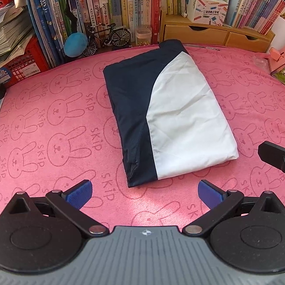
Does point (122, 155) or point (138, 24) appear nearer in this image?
point (122, 155)

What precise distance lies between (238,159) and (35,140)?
0.47 meters

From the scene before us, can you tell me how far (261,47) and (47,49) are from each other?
78.5 cm

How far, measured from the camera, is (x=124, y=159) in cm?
29.5

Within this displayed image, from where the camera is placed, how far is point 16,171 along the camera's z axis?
11.82 inches

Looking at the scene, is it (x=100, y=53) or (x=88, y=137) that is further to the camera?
(x=100, y=53)

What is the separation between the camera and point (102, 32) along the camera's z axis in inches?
15.90

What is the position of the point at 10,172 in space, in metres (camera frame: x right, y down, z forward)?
(-0.320, 0.073, 0.298)

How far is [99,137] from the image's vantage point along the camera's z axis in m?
0.34

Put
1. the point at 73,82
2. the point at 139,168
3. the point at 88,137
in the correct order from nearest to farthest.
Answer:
the point at 139,168 < the point at 88,137 < the point at 73,82

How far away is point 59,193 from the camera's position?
0.310 feet

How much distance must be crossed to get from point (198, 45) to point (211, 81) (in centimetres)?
17.1

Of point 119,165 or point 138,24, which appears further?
point 138,24

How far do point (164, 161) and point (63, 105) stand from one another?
279mm

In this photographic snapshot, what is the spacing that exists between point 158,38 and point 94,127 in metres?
0.35

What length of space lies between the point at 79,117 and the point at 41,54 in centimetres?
25.3

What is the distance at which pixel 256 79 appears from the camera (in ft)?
1.40

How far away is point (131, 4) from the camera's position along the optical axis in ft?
1.13

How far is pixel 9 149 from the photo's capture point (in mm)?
321

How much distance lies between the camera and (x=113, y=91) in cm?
32.1

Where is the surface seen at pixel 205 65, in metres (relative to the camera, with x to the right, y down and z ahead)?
(0.190, -0.232, 0.433)

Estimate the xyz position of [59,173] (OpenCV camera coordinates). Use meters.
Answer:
(-0.171, 0.064, 0.303)

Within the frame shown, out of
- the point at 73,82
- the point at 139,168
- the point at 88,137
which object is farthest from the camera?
the point at 73,82
